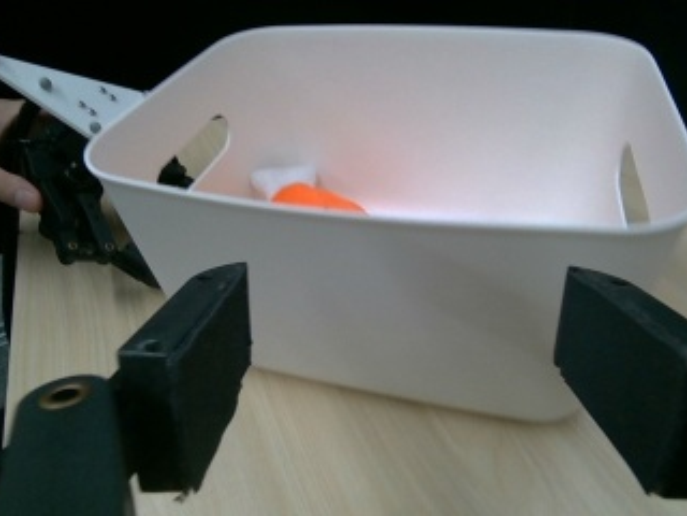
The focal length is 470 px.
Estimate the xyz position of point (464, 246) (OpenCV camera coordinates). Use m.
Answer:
(0.043, -0.004, 0.163)

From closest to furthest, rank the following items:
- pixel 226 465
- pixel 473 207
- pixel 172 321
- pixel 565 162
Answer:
pixel 172 321 → pixel 226 465 → pixel 565 162 → pixel 473 207

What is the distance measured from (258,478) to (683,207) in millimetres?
231

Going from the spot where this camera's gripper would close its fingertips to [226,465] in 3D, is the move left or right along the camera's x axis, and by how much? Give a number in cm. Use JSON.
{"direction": "left", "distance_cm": 7.6}

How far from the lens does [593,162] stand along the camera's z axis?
29.4 centimetres

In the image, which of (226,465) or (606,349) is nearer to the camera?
(606,349)

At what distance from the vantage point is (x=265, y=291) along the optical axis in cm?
22.0

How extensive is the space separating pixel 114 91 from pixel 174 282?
0.522 feet

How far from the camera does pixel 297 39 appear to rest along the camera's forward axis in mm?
319

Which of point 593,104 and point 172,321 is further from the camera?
point 593,104

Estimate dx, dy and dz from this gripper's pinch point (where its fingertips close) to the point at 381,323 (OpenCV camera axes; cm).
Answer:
(0.5, 2.2, 10.3)

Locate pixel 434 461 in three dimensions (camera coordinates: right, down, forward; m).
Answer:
(0.049, 0.108, 0.245)

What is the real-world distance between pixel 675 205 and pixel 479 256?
8.1 centimetres

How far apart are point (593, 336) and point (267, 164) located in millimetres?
307

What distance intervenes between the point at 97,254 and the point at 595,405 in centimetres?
32.7

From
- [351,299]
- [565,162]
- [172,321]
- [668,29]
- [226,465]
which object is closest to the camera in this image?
[172,321]

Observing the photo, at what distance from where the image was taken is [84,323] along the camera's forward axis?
0.339 m

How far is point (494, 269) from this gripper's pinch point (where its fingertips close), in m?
0.071

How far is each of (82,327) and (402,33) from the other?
0.983 ft

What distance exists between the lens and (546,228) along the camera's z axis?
14.9cm

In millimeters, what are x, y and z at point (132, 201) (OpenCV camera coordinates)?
(-89, -24, 199)

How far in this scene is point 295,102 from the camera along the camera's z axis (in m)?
0.346

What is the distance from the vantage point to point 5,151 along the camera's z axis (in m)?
0.336

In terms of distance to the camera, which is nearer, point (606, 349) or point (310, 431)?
point (606, 349)

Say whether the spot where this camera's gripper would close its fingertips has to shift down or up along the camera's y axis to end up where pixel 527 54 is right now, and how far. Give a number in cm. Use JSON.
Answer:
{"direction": "up", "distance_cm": 13.4}

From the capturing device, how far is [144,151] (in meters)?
0.250

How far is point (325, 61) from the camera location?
32.4 cm
